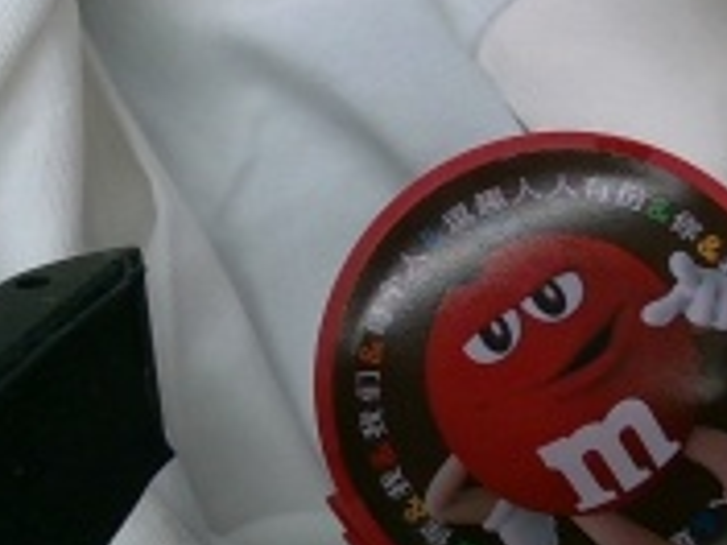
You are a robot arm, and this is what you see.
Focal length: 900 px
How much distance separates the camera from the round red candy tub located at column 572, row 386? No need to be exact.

The camera is 0.11 m from the round red candy tub located at column 572, row 386.

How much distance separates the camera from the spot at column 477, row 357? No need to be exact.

The camera is 0.11 m from the spot at column 477, row 357.

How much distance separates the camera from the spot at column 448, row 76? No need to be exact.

The camera is 0.19 m from the spot at column 448, row 76.

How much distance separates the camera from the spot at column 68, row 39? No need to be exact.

The camera is 0.17 m from the spot at column 68, row 39.

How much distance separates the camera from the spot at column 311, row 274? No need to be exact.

The camera is 0.20 m from the spot at column 311, row 274.

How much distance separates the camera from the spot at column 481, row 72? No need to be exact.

The camera is 0.19 m from the spot at column 481, row 72.

